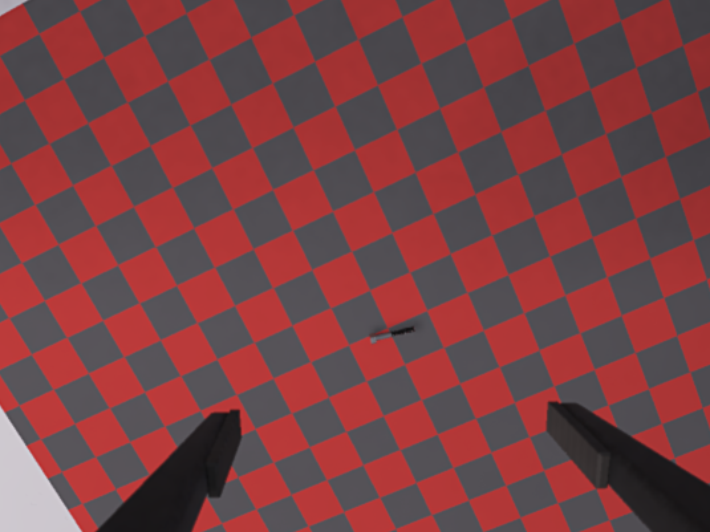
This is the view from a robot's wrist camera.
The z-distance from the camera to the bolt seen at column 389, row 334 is 211 mm.
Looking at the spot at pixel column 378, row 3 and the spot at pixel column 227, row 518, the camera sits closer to the spot at pixel column 378, row 3.
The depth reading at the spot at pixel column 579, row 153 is 203 mm.
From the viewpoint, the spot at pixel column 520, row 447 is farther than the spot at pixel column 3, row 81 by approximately 41 mm.
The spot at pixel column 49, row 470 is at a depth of 223 mm.
